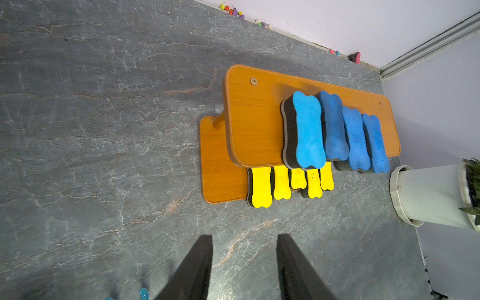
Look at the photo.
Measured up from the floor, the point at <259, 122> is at 14.3 cm.
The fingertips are 18.2 cm off the floor.
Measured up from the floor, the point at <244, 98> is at 14.3 cm.
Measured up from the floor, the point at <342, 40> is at 1.7 cm.
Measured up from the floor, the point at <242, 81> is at 14.3 cm.
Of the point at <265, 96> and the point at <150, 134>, the point at <265, 96> is higher.
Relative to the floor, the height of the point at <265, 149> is 14.3 cm.
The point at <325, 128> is 16.3 cm above the floor.
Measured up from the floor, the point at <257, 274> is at 0.0 cm.
